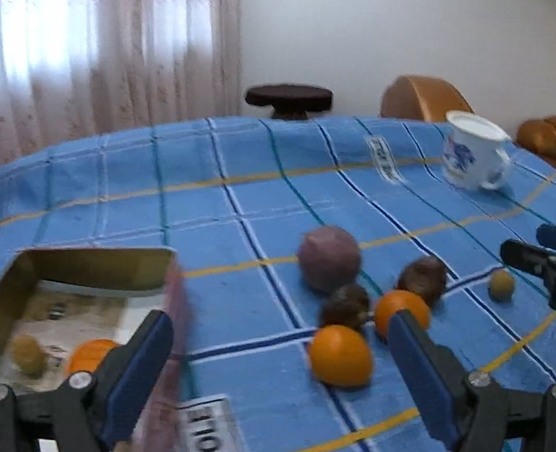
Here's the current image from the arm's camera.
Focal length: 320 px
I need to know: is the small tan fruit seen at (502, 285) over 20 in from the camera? no
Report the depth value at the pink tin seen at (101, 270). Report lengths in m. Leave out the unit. 0.217
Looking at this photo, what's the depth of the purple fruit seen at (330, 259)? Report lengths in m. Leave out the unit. 0.219
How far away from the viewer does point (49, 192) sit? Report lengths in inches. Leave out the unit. 13.3
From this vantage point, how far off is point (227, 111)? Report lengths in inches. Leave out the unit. 90.8
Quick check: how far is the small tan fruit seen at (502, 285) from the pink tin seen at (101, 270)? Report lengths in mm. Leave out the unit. 329
